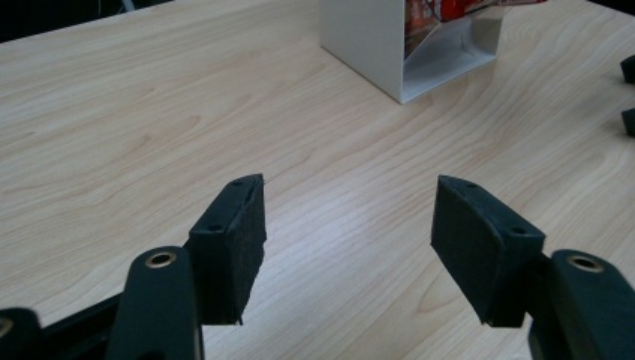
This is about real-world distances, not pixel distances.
Measured point to point, the spot at pixel 352,84 and the spot at pixel 354,117 are 4.7 cm apart.
The Euclidean distance from the spot at pixel 18,329 to the spot at pixel 402,327 measures 15.9 cm.
Looking through the camera, the spot at pixel 86,338 is about 6.1 cm away.
The spot at pixel 352,84 has a depth from the camera of 30.5 cm.
From the lens, the spot at pixel 354,117 is about 27.5 cm away.
